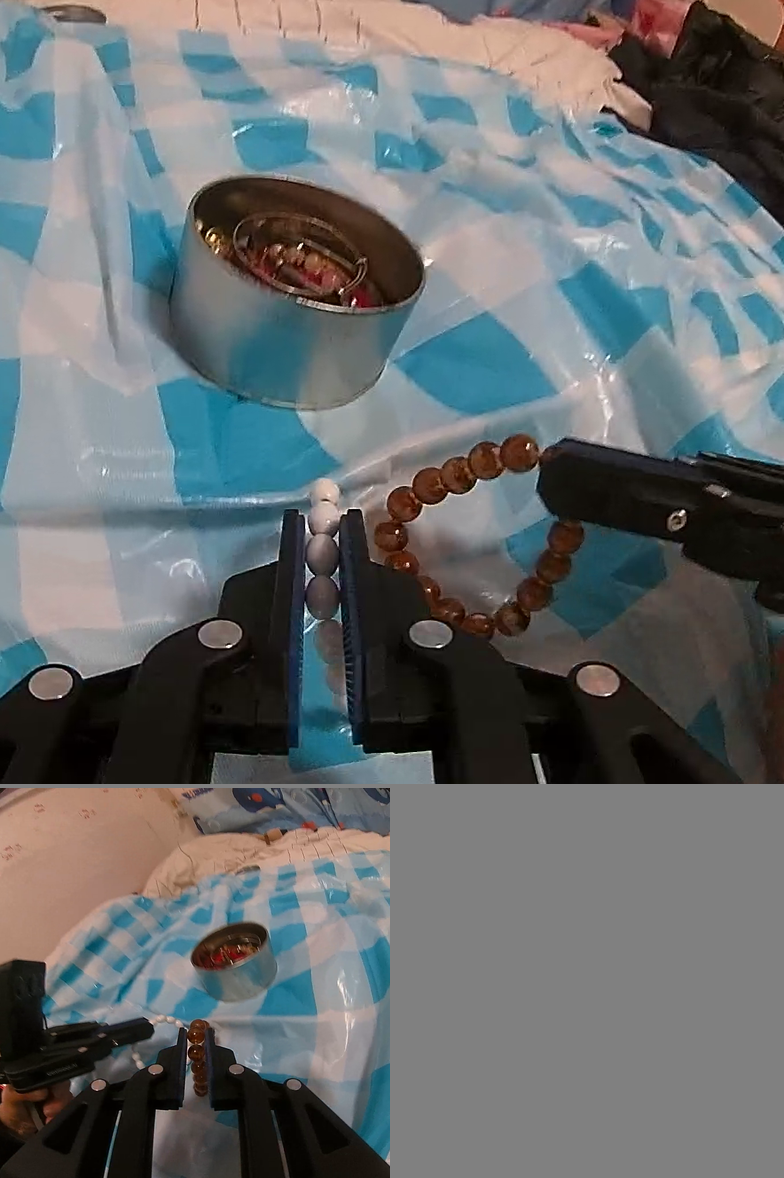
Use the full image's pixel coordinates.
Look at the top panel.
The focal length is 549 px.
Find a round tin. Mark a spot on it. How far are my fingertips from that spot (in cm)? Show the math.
Where the fingertips would meet: at (311, 533), depth ≈ 13.1 cm
Round tin: at (298, 305), depth ≈ 17.5 cm
Ahead = object depth − fingertip depth = 17.5 − 13.1 = 4.4 cm
Right of the fingertips ≈ -0.4 cm
Down from the fingertips ≈ -6.2 cm
Straight-line distance = √(ahead² + right² + down²) = √(4.4² + (-0.4)² + (-6.2)²) = 7.6 cm
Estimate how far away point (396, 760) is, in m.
0.125
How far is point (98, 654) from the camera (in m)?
0.129
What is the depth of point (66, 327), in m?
0.187
